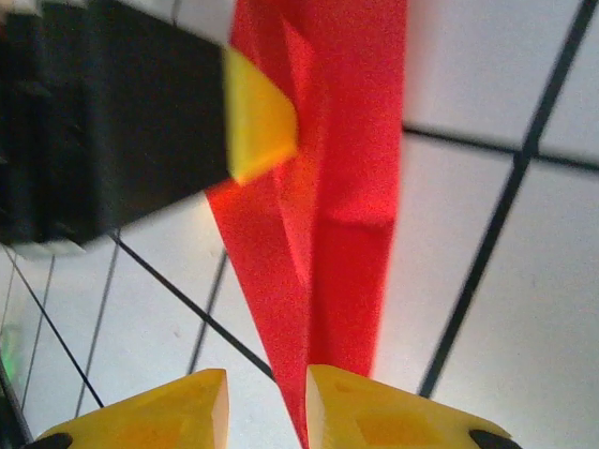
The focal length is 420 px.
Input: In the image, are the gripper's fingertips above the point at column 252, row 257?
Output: No.
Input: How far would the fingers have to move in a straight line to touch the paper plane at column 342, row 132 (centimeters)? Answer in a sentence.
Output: The paper plane at column 342, row 132 sits 8.9 cm from the gripper's fingertips.
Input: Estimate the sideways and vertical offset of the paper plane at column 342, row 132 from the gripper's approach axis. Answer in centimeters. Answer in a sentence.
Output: In the gripper's own frame, pointing the fingers straight at the paper plane at column 342, row 132 calls for a shift of 2.7 cm to the right and 3.9 cm up.
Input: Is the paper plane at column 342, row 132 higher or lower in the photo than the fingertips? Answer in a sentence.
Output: The paper plane at column 342, row 132 is higher in the photo.
